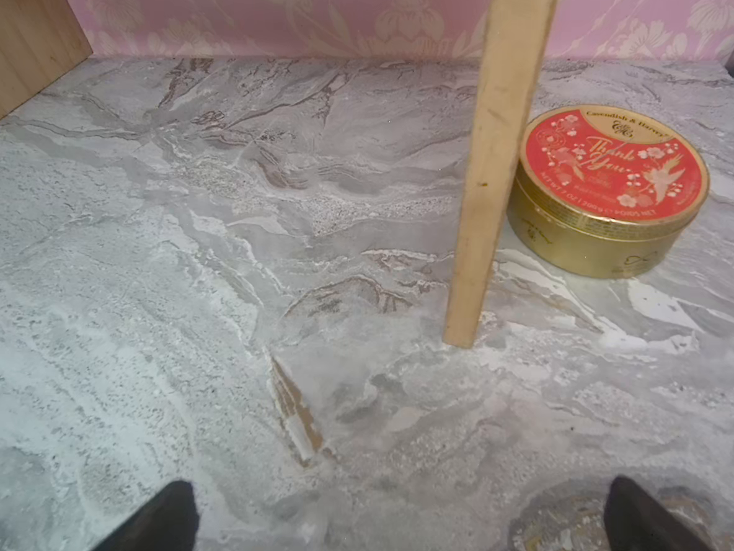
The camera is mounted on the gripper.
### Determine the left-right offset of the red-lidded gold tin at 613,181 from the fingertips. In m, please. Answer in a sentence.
To line the gripper up with the red-lidded gold tin at 613,181, it needs to move 0.112 m to the right.

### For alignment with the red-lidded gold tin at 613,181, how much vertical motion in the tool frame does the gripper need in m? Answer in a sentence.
To line the gripper up with the red-lidded gold tin at 613,181 in its own frame, it must move 0.028 m up.

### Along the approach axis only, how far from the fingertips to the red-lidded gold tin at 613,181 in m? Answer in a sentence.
The gripper's remaining advance to be level with the red-lidded gold tin at 613,181 is 0.149 m.

